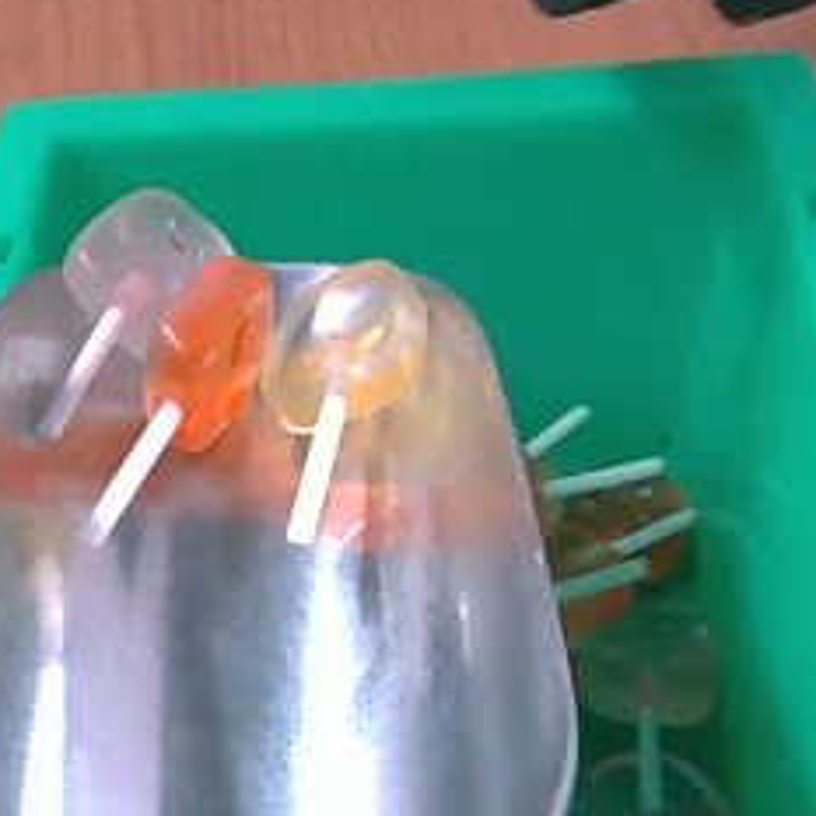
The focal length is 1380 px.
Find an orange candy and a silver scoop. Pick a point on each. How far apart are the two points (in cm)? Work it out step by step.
Orange candy: at (208, 355), depth ≈ 15.6 cm
Silver scoop: at (222, 768), depth ≈ 12.2 cm
Gap in the image plane ≈ 4.2 cm
Depth gap = 15.6 - 12.2 = 3.4 cm
Distance = √(gap in the image plane² + depth gap²) = √(4.2² + 3.4²) = 5.4 cm
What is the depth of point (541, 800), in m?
0.111
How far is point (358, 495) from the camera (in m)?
0.144
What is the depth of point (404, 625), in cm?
13.0
